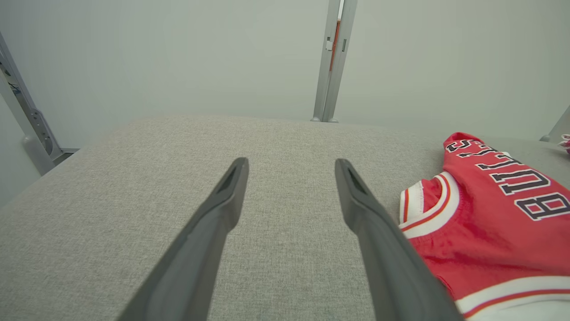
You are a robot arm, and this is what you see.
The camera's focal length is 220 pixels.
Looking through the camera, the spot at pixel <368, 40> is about 653 millimeters away.
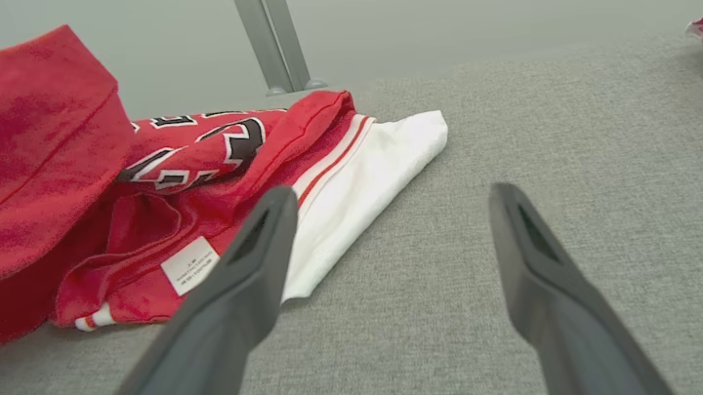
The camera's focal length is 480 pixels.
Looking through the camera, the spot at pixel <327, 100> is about 321 millimeters away.
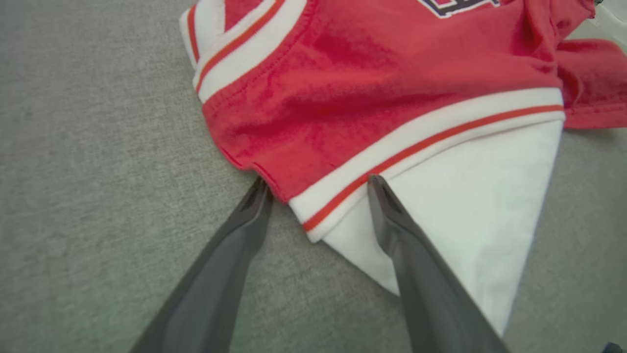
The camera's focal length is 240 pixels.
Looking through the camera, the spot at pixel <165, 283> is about 77 millimeters away.
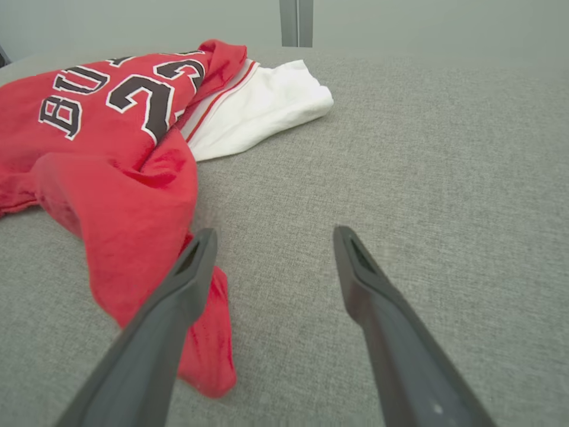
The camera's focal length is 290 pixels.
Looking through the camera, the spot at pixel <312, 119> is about 232 millimeters away.
